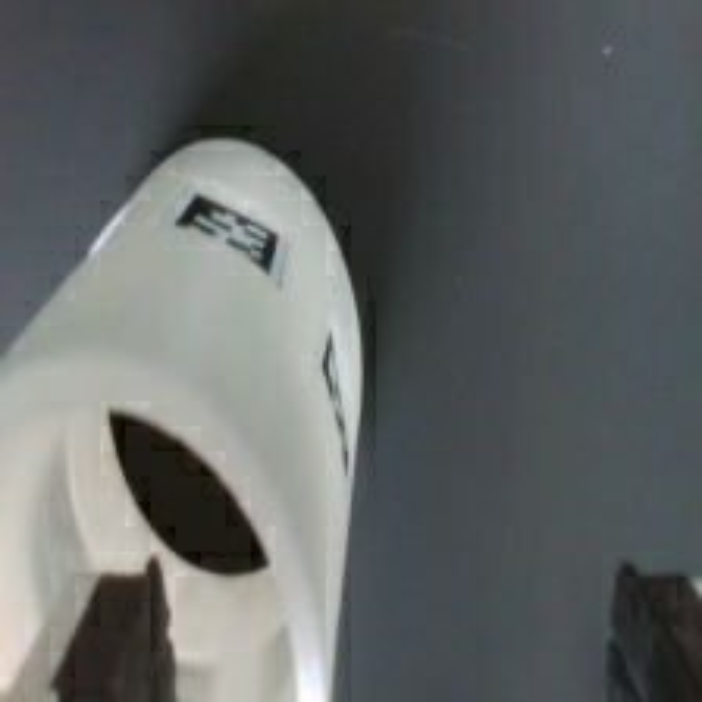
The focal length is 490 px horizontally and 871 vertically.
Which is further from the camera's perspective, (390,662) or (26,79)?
(390,662)

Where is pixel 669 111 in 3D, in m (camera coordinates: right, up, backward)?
(0.105, 0.044, -0.166)

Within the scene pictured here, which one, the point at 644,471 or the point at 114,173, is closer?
the point at 114,173

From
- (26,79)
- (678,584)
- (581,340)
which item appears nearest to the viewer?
(678,584)

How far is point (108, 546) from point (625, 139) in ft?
0.583

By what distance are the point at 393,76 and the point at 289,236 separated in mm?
51

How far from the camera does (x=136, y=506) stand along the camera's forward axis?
166 mm

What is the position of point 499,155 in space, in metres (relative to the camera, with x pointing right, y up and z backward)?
(0.048, 0.035, -0.164)

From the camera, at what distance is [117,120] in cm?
15.4

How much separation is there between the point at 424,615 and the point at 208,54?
0.132 meters

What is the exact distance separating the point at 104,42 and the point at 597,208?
0.161 metres

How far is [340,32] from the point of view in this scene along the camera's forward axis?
15.6 centimetres

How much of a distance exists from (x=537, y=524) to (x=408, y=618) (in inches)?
2.01

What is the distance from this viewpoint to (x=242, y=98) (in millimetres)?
156

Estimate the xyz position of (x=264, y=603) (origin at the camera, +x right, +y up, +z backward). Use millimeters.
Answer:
(-30, -47, -161)

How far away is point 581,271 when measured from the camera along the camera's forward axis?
0.171 m

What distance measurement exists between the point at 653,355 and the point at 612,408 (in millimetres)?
18

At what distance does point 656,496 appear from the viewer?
0.185 m

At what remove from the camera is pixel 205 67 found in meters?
0.154

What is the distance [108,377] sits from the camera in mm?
86

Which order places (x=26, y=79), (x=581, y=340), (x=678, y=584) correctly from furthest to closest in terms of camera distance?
(x=581, y=340), (x=26, y=79), (x=678, y=584)

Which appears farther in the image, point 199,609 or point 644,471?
point 644,471

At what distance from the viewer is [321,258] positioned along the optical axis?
0.142 meters
